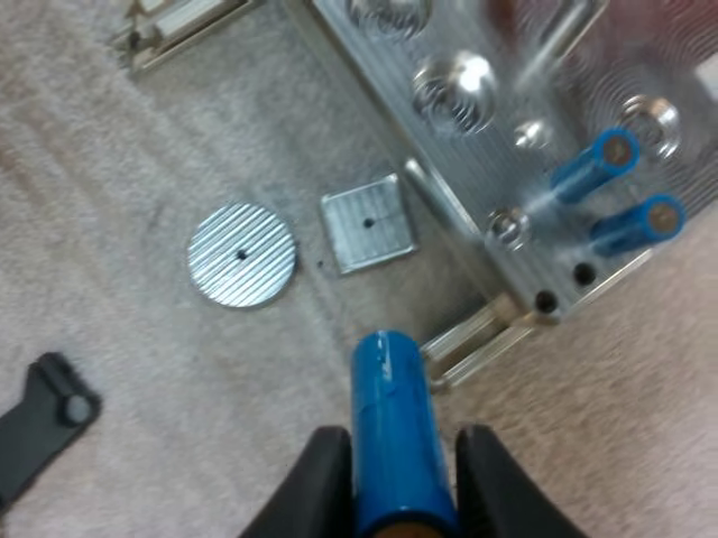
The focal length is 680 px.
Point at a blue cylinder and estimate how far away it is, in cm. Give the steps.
Location: (611, 156)
Edge pixels: (584, 149), (605, 182)
Size in pixels = √((605 - 584)² + (182 - 149)²) = 39 px
True size ≈ 1.6 cm
Depth = focal length · true size / size in pixels = 680 · 1.6 / 39 = 27.9 cm
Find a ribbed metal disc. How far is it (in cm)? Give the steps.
Location: (242, 251)
Edge pixels: (189, 256), (295, 256)
Size in pixels = 295 - 189 = 106 px
True size ≈ 5.0 cm
Depth = focal length · true size / size in pixels = 680 · 5.0 / 106 = 32.1 cm
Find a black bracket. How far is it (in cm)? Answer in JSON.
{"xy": [58, 408], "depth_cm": 32.6}
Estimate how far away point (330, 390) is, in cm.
35.0
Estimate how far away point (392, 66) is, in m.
0.314
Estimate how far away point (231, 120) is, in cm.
36.0
